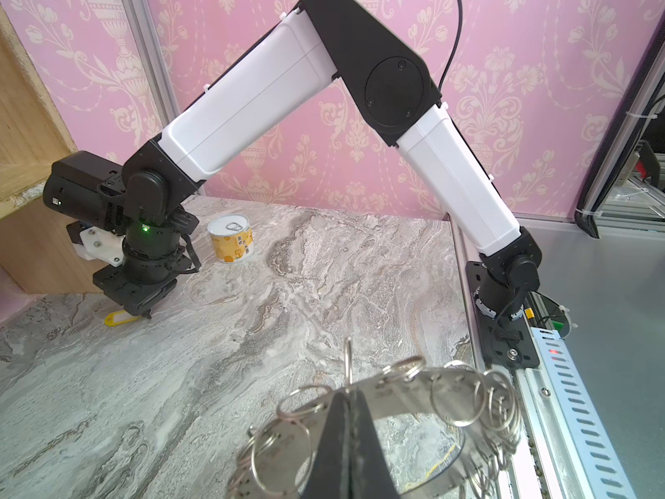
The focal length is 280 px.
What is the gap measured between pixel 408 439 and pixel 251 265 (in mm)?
380

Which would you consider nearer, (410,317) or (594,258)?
(410,317)

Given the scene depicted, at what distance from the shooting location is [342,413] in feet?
0.266

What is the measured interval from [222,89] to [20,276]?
50.8cm

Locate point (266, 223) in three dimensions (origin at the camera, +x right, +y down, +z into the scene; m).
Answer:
(-0.152, -0.059, 0.669)

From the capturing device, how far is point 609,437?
29.7 cm

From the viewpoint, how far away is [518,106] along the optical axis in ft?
1.800

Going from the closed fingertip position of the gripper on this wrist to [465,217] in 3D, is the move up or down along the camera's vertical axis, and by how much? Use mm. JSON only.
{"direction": "up", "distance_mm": 84}

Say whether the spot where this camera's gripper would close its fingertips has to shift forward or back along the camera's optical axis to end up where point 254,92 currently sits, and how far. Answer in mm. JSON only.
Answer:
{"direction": "forward", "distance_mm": 159}

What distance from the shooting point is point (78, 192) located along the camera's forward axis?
1.034 feet

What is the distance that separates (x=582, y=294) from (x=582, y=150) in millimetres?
307

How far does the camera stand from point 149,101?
0.691 metres

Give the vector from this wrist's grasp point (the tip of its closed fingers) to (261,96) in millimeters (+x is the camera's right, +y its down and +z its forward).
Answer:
(-68, -178, 161)

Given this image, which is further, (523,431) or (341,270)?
(341,270)

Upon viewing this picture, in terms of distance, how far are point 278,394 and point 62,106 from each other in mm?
610

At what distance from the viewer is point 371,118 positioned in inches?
9.60

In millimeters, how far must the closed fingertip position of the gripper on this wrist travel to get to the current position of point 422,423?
282

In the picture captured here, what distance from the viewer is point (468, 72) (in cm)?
54.1

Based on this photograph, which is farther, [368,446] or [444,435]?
[444,435]

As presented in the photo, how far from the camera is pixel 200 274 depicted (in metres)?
0.538

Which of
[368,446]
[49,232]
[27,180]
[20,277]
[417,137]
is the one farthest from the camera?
[20,277]

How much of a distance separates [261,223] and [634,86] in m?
0.781

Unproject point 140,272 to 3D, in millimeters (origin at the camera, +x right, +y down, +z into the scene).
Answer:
(-241, 27, 370)

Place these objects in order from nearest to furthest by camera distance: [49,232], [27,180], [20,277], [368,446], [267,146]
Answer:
1. [368,446]
2. [27,180]
3. [49,232]
4. [20,277]
5. [267,146]

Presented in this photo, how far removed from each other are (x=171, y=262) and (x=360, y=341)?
0.274 metres

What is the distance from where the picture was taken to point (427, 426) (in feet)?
1.043

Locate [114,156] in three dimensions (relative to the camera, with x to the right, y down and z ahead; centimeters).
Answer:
(-46.9, -18.8, 63.3)
